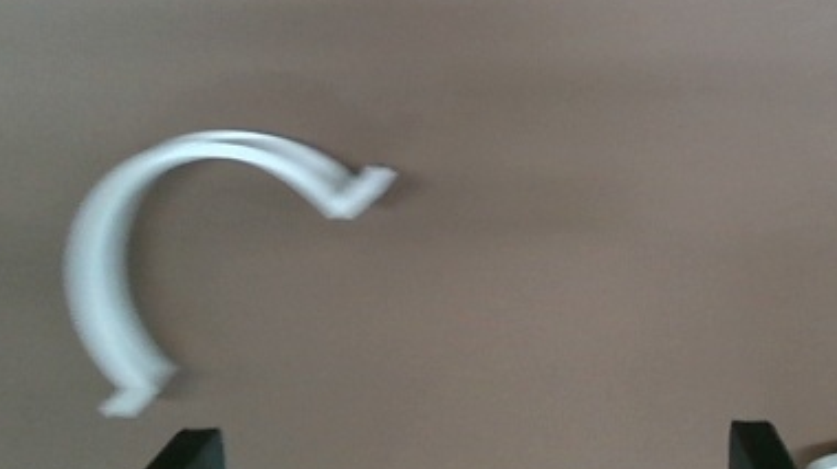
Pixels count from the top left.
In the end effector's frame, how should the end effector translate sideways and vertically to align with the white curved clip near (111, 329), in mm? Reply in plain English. To center the white curved clip near (111, 329) on the tool axis, the gripper moves 218mm to the left and 76mm down.
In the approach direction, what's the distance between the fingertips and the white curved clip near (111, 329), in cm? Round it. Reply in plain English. Depth-wise, along the approach, the white curved clip near (111, 329) lies in front of the fingers by 29cm.
